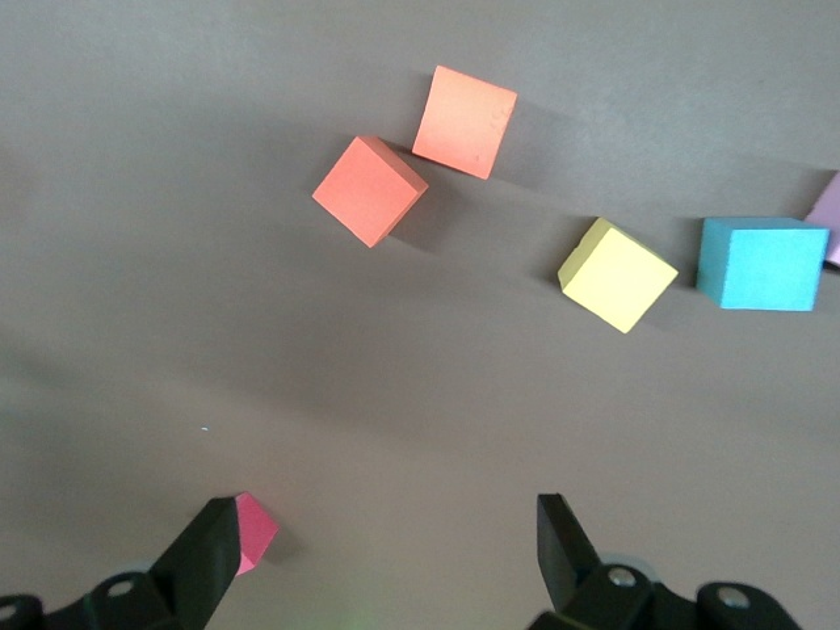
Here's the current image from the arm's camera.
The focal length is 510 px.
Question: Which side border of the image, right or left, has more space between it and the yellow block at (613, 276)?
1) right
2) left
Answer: 2

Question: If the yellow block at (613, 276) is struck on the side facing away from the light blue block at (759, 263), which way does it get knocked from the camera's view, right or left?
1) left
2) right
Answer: 2

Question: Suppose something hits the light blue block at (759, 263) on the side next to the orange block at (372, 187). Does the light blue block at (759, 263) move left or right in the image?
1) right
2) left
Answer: 1

